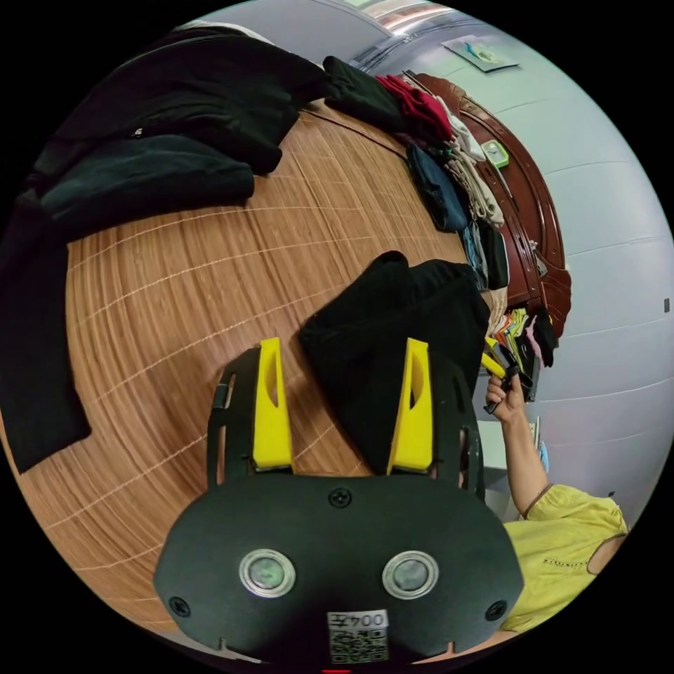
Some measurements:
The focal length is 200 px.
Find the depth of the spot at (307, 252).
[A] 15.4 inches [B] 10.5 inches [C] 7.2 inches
B

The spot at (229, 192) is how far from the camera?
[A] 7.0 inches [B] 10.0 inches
A

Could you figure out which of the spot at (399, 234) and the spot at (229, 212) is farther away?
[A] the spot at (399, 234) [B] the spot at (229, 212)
A

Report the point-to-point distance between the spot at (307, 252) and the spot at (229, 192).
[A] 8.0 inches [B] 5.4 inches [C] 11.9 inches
B

